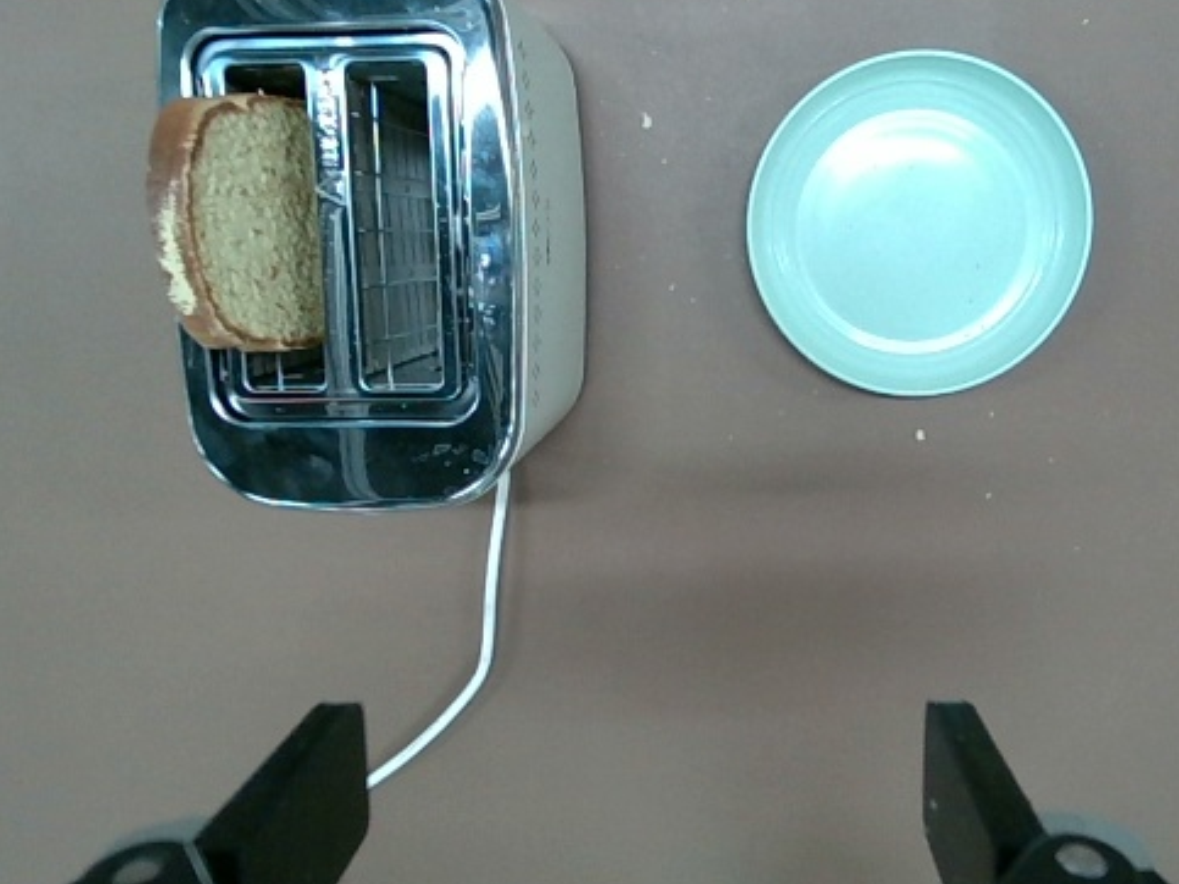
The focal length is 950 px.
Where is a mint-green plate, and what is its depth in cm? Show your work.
Pixel: (921, 196)
Endpoints: (748, 223), (1092, 223)
Apparent span = 1092 - 748 = 344 px
True span ~ 19.9 cm
Distance from the camera = focal length * true span / apparent span = 950 * 19.9 / 344 = 55.0 cm
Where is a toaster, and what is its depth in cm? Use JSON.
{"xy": [438, 96], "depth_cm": 39.1}
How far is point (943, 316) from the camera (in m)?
0.57
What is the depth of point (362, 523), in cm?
60.7
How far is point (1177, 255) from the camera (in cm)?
56.7
